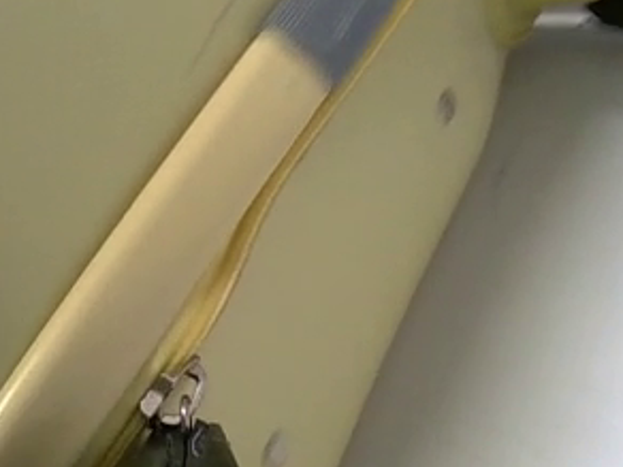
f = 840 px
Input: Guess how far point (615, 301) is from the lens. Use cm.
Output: 25.1
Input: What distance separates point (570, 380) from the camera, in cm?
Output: 23.8
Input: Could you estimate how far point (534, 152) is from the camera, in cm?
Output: 31.1
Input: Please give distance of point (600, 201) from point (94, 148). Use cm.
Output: 20.4
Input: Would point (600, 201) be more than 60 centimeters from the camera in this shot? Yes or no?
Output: No.
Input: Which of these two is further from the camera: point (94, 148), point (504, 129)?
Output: point (504, 129)
